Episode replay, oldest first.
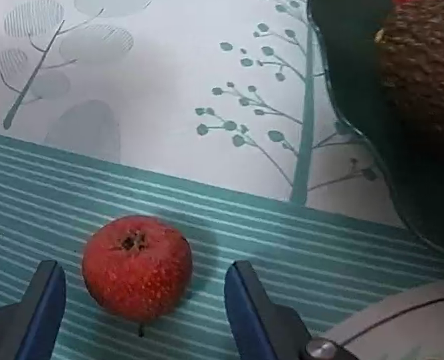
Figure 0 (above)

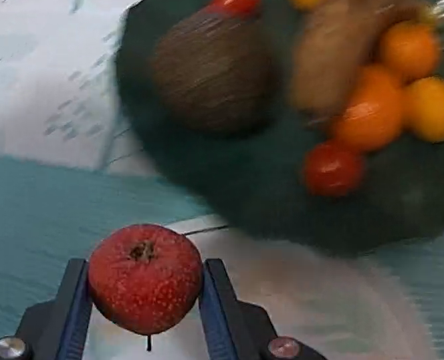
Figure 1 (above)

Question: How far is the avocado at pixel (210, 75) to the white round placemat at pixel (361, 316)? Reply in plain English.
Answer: 5.2 in

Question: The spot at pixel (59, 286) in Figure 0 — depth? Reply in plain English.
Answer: Looks like 4.3 in.

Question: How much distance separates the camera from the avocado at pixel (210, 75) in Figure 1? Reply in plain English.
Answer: I'd estimate 6.9 in.

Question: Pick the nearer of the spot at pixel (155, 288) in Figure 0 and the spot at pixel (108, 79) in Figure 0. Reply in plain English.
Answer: Pretty sure it's the spot at pixel (155, 288) in Figure 0.

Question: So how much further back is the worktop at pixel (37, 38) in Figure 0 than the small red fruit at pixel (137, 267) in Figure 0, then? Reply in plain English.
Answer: Looks like 2.9 in.

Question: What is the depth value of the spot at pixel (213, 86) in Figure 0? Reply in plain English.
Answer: Maybe 6.7 in.

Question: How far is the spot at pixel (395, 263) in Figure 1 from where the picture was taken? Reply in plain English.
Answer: Somewhere near 7.5 in.

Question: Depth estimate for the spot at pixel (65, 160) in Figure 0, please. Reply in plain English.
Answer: Close to 6.2 in.

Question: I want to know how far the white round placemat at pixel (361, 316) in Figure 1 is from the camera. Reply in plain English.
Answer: I'd say 7.1 in.

